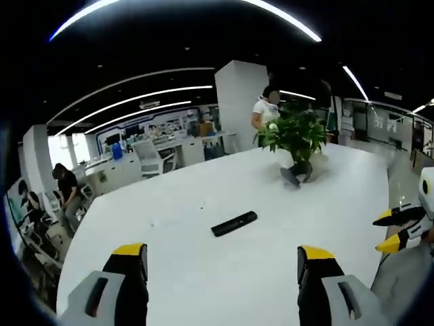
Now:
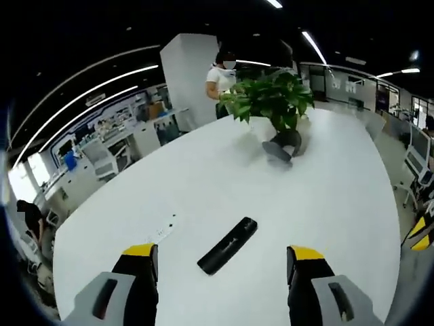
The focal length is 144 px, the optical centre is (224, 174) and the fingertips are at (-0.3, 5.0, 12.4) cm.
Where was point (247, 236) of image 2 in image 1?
[249, 221]
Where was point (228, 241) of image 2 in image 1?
[236, 221]
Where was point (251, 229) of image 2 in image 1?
[252, 218]
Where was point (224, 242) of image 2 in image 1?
[233, 221]
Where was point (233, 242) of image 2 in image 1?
[238, 222]
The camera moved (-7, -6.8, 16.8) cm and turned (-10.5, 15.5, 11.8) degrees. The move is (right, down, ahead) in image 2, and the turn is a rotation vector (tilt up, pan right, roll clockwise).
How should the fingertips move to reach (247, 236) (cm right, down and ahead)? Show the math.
In image 1: (249, 221)
Lens distortion: small
Without the rotation = (249, 221) rotated by (10.5, -15.5, -11.8) degrees = (216, 191)
Shift in y = 191 - 236 = -45 px
Pixels from centre = 191 - 174 = 17 px
Depth = (focal length * move down - pixels from centre * move ahead) / shift = (144 * (-6.8) - 17 * 16.8) / (-45) = (-979.2 - 285.6) / (-45) = -1264.8 / (-45) = 28.1 cm
Right of the camera: about 5.0 cm
Down from the camera: about 12.9 cm
From the fingertips = (right, down, depth) - fingertips = (5.0, 12.9, 28.1) - (-0.3, 5.0, 12.4) = (5.3, 7.9, 15.7) cm
If I closed now, would that point be between the fingertips? no
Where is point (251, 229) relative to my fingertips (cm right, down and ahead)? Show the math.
In image 1: (252, 218)
Lens distortion: small
Without the rotation = (252, 218) rotated by (10.5, -15.5, -11.8) degrees = (218, 187)
Shift in y = 187 - 229 = -42 px
Pixels from centre = 187 - 174 = 13 px
Depth = (focal length * move down - pixels from centre * move ahead) / shift = (144 * (-6.8) - 13 * 16.8) / (-42) = (-979.2 - 218.4) / (-42) = -1197.6 / (-42) = 28.5 cm
Right of the camera: about 5.7 cm
Down from the camera: about 11.6 cm
From the fingertips = (right, down, depth) - fingertips = (5.7, 11.6, 28.5) - (-0.3, 5.0, 12.4) = (6.0, 6.6, 16.1) cm
If I closed now, would that point be between the fingertips? no
